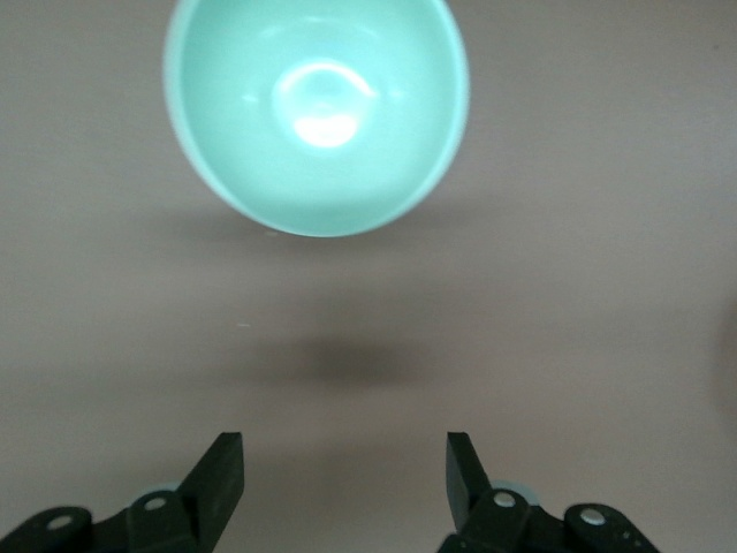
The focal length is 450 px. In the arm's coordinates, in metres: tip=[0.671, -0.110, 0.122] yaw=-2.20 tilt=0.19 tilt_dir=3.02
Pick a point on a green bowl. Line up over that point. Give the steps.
Green bowl: pixel (318, 112)
Spot straight below the gripper: (337, 331)
Offset right in the picture ≈ -0.006 m
Offset up in the picture ≈ 0.130 m
Picture right, in the arm's axes = (cos(yaw), sin(yaw)) = (cos(-2.20), sin(-2.20)) = (-0.589, -0.808)
Picture up, in the arm's axes = (-sin(yaw), cos(yaw)) = (0.808, -0.589)
Move = offset right × picture right + offset up × picture up = -0.006 × (-0.589, -0.808) + 0.130 × (0.808, -0.589) = (0.109, -0.072) m
Goal = tip + move = (0.671, -0.110) + (0.109, -0.072) = (0.780, -0.182) m
Length of the move = √(0.109² + (-0.072)²) = 0.131 m
Lined up before the move (within 0.02 m)? 0.131 ≥ 0.02, so no
